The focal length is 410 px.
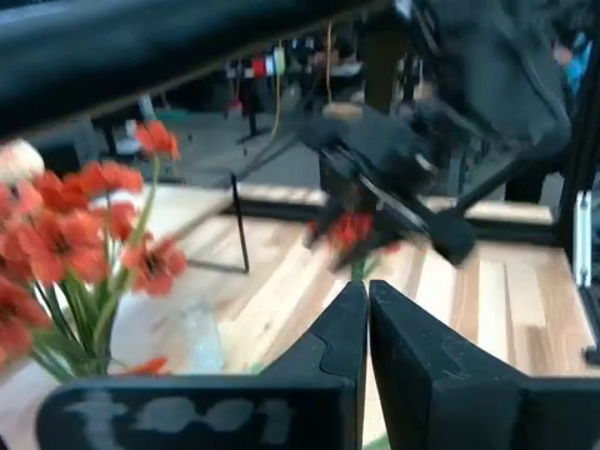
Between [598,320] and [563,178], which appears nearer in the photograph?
[598,320]

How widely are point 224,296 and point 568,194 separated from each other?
58.8cm

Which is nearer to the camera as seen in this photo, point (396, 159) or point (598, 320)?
point (396, 159)

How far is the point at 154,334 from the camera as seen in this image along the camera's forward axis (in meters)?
0.58

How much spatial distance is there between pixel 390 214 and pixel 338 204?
0.06 meters

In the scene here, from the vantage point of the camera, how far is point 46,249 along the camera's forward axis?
0.657 feet

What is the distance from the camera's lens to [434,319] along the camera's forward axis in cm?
7.9

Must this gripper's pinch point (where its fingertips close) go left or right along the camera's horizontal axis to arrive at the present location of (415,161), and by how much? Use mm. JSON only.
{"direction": "right", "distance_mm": 70}

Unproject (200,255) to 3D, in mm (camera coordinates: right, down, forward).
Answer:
(-184, 57, 774)

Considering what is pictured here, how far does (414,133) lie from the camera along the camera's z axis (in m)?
0.30

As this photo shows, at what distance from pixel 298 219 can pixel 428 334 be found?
799 millimetres

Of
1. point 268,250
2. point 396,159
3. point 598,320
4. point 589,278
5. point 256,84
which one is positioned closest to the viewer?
point 396,159

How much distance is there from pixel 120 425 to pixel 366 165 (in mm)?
313

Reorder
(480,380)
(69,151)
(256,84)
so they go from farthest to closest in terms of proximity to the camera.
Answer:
(256,84), (69,151), (480,380)

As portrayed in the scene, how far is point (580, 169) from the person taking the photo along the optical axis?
60.9cm

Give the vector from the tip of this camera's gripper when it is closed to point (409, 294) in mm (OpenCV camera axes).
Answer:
(147, 85, 494)

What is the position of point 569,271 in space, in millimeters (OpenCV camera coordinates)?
(434, 75, 613)

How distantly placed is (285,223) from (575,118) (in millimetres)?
559

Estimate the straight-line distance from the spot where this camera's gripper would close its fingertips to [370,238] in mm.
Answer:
237

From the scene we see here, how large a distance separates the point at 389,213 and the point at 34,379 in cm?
49.0

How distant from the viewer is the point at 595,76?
1.819 ft

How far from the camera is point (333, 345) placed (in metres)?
0.07

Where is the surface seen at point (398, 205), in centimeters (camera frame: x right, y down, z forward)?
(8.0, -1.6, 32.4)

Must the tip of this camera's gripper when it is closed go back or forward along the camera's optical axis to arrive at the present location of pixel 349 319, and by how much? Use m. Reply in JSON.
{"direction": "back", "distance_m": 0.029}

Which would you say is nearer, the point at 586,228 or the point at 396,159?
the point at 396,159

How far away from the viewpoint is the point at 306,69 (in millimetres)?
4286

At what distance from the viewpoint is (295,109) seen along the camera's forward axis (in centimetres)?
451.9
